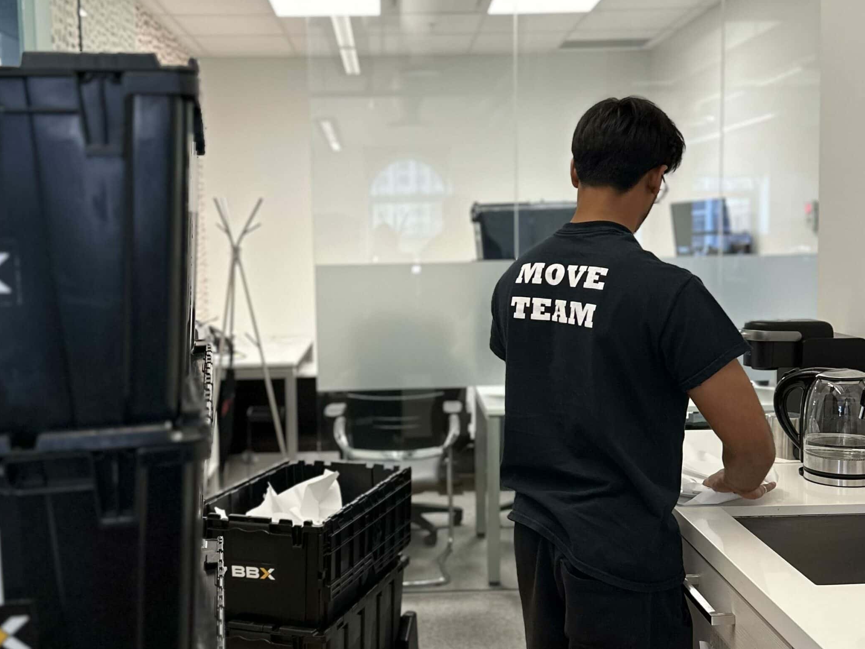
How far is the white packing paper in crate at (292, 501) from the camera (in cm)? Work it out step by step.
Endpoints: (245, 514), (340, 491)
True size ~ 28.1 cm
Size in pixels = sqrt((340 - 245)**2 + (514 - 491)**2) = 98 px
Focal length ~ 880 px
Distance = focal length * true size / size in pixels = 880 * 28.1 / 98 = 252.3 cm
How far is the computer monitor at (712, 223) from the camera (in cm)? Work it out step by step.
Endpoints: (673, 240), (754, 241)
True size ~ 33.7 cm
Size in pixels = sqrt((754 - 673)**2 + (241 - 240)**2) = 81 px
Distance = focal length * true size / size in pixels = 880 * 33.7 / 81 = 366.1 cm
